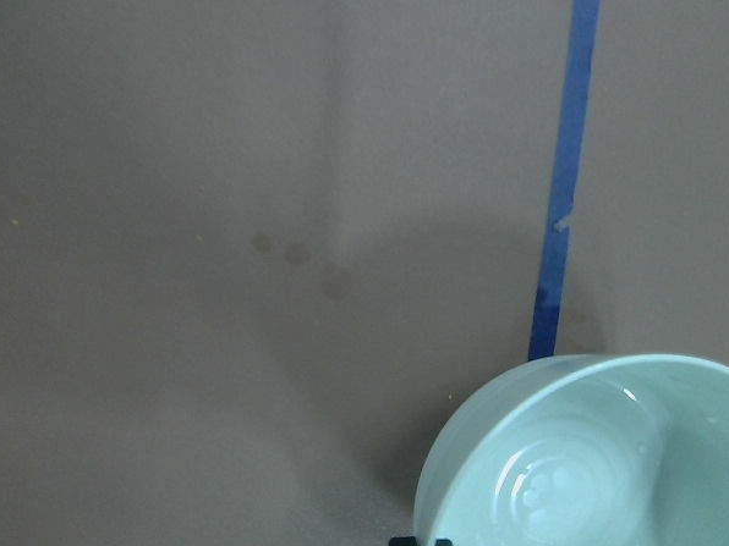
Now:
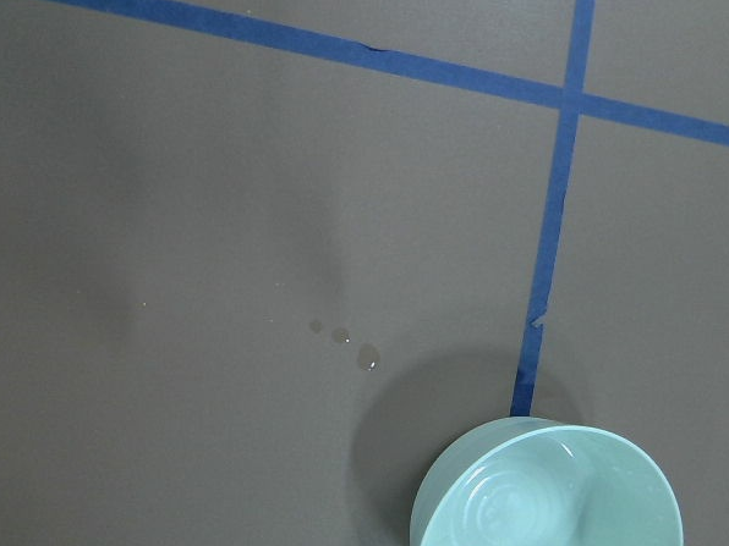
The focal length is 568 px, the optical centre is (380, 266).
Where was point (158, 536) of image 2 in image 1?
[73, 531]
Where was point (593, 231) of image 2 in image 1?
[631, 98]
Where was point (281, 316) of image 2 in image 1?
[213, 231]
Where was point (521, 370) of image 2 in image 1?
[542, 289]
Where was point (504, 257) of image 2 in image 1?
[513, 137]
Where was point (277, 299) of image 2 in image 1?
[204, 208]
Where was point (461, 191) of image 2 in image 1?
[450, 46]
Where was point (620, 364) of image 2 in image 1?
[671, 275]
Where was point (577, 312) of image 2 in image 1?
[614, 208]
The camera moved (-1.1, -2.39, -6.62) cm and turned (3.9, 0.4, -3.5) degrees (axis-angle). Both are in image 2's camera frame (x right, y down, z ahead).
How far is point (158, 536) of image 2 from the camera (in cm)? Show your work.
Match in image 1: (73, 531)
Lens distortion: small
Corrected for the turn = (73, 531) rotated by (-3.9, -0.4, 3.5) degrees = (40, 560)
Shift in x = 40 - 158 = -118 px
Pixels from centre = 40 - 380 = -340 px
Depth = (focal length · move right - pixels from centre · move ahead) / shift = (568 · (-1.1) - (-340) · (-6.62)) / (-118) = (-624.8 - 2250.8) / (-118) = -2875.6 / (-118) = 24.4 cm
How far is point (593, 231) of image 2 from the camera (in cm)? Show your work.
Match in image 1: (631, 98)
Lens distortion: small
Corrected for the turn = (631, 98) rotated by (-3.9, -0.4, 3.5) degrees = (631, 155)
Shift in y = 155 - 231 = -76 px
Pixels from centre = 155 - 266 = -111 px
Depth = (focal length · move down - pixels from centre · move ahead) / shift = (568 · (-2.39) - (-111) · (-6.62)) / (-76) = (-1357.52 - 734.82) / (-76) = -2092.34 / (-76) = 27.5 cm
